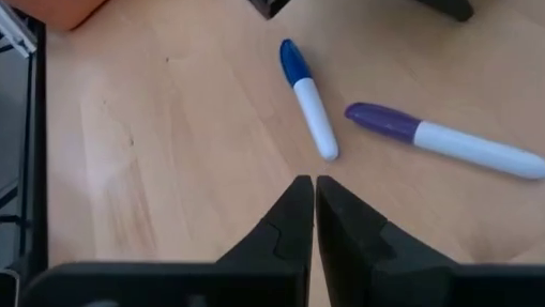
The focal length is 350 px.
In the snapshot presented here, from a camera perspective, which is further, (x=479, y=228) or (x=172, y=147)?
(x=172, y=147)

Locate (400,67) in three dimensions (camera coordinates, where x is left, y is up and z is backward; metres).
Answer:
(-0.070, 0.047, -0.186)

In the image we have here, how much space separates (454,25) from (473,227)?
10.9 centimetres

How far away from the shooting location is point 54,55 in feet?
1.304

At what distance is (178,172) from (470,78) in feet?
0.587

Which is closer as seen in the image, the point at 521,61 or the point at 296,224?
the point at 296,224

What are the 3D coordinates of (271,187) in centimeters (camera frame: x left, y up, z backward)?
(0.0, -1.9, -19.4)

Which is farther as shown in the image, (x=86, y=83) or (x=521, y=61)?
(x=86, y=83)

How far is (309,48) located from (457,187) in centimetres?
12.4

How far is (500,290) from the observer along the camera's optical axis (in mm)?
34

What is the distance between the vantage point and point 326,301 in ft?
0.516

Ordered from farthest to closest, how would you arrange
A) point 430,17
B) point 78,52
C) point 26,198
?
1. point 78,52
2. point 26,198
3. point 430,17

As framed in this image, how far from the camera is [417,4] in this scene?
19.7 cm

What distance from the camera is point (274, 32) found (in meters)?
0.244

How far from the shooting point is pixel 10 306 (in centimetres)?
22.8

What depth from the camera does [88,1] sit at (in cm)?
38.2

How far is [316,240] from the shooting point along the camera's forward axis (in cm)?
16.9

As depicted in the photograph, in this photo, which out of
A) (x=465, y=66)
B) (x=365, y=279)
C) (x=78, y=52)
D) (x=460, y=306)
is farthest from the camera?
(x=78, y=52)

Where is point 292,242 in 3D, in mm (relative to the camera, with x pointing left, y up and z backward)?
(-4, -17, -66)

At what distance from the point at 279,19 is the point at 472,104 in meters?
0.144

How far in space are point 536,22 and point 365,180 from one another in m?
0.113

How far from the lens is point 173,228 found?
8.43 inches

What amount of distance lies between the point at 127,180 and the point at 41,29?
1.057 feet
